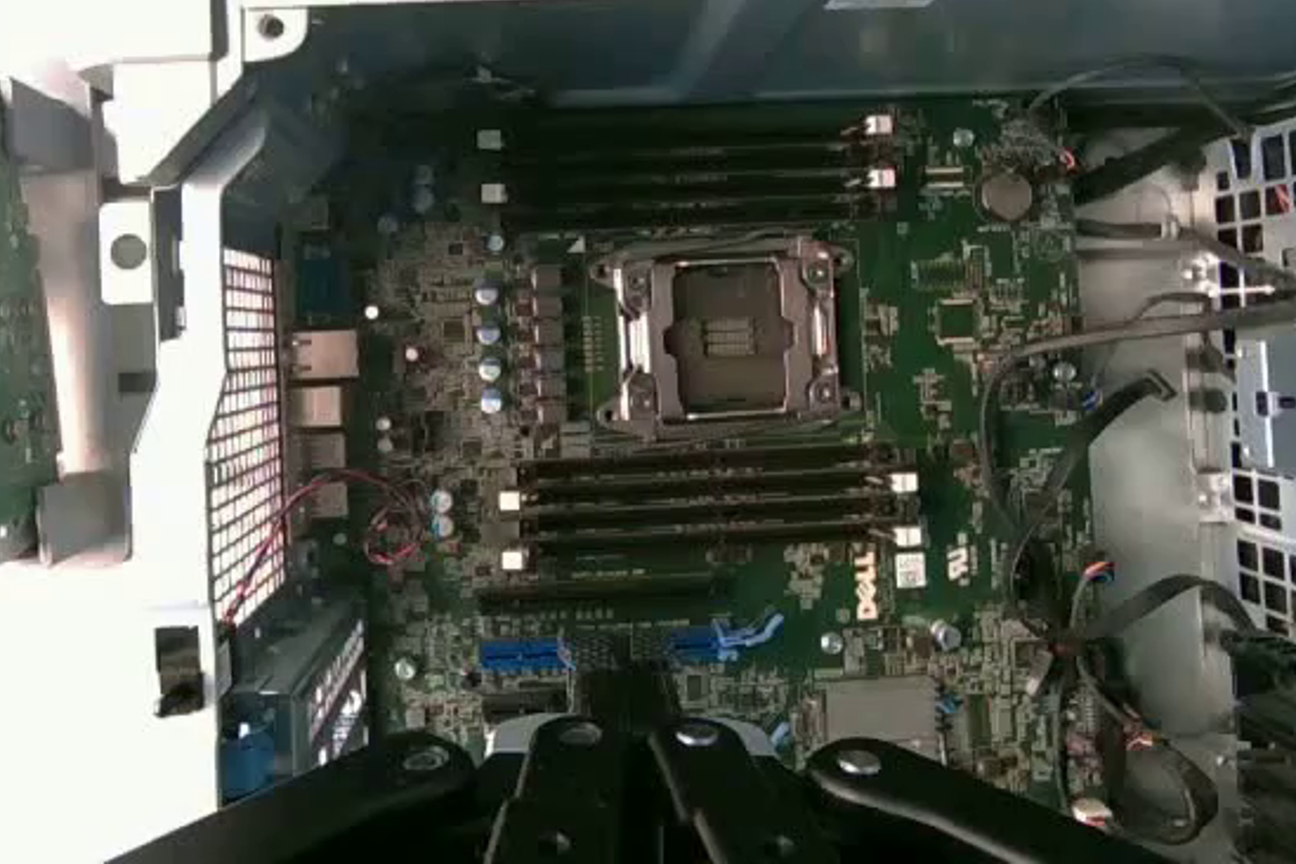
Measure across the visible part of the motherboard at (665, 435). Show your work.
Actual size ≈ 26.1 cm
Endpoints: (288, 420), (974, 449)
Size in the image = sqrt((974 - 288)^2 + (449 - 420)^2) = 687 px
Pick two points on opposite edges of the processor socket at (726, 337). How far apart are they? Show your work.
Actual size ≈ 8.2 cm
Endpoints: (623, 342), (835, 332)
Size in the image = sqrt((835 - 623)^2 + (342 - 332)^2) = 212 px
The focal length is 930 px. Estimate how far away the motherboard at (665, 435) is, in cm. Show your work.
Distance = focal length * actual size / size in the image = 930 * 26.1 / 687 = 35.3 cm
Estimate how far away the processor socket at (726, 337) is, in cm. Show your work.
Distance = focal length * actual size / size in the image = 930 * 8.2 / 212 = 36.0 cm
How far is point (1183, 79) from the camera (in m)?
0.344
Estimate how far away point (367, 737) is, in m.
0.347
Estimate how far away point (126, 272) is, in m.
0.224
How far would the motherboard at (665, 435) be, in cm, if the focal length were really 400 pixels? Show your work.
Distance = focal length * actual size / size in the image = 400 * 26.1 / 687 = 15.2 cm
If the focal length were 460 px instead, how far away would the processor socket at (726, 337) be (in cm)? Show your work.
Distance = focal length * actual size / size in the image = 460 * 8.2 / 212 = 17.8 cm
